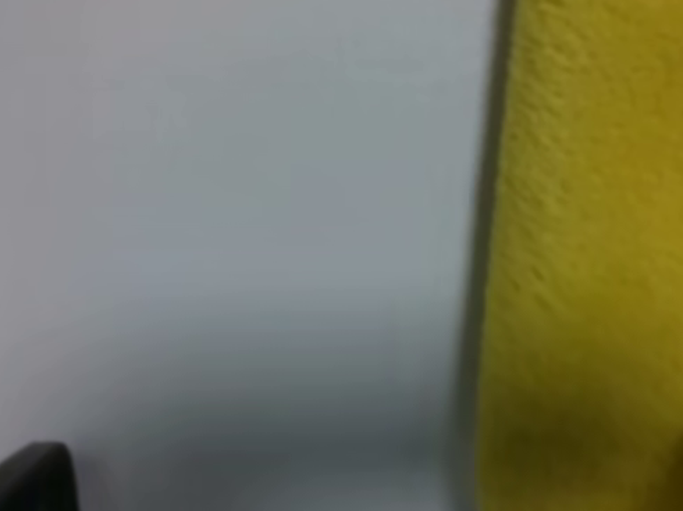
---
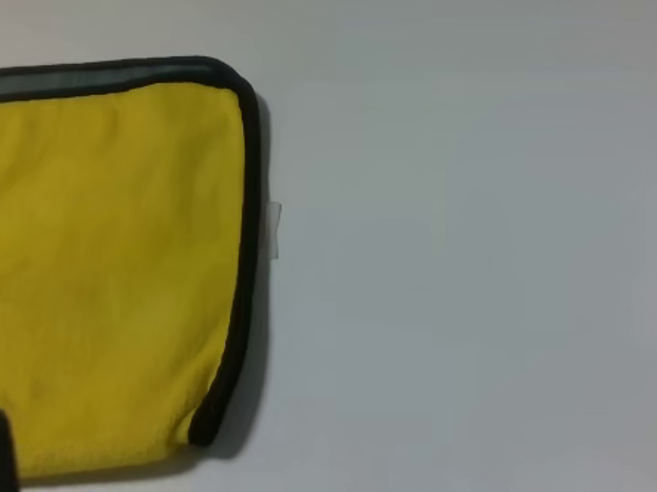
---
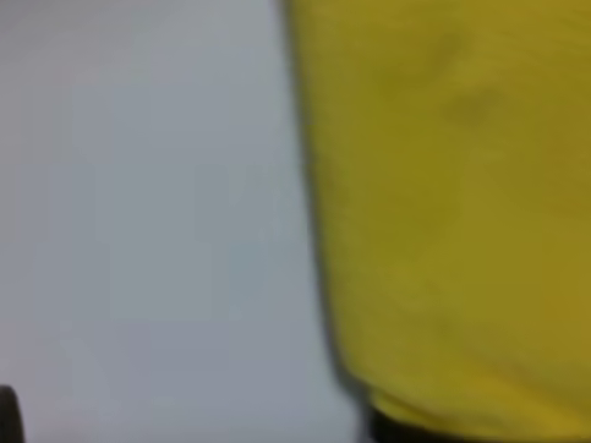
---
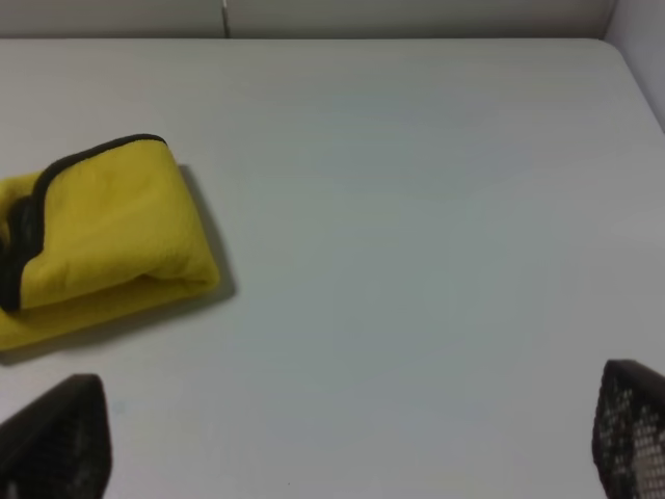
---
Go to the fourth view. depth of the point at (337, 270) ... 0.468 m
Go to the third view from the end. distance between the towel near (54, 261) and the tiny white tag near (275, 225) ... 0.115 m
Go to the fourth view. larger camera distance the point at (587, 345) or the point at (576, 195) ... the point at (576, 195)
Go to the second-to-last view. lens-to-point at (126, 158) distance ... 0.206 m
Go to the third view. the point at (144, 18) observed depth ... 0.201 m
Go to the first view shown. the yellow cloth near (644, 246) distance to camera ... 0.125 m
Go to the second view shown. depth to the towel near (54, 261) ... 0.468 m
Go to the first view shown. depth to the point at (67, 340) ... 0.147 m
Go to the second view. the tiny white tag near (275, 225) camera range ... 0.488 m
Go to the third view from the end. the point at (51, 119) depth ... 0.541 m
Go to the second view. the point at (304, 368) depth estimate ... 0.431 m
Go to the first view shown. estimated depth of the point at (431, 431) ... 0.147 m
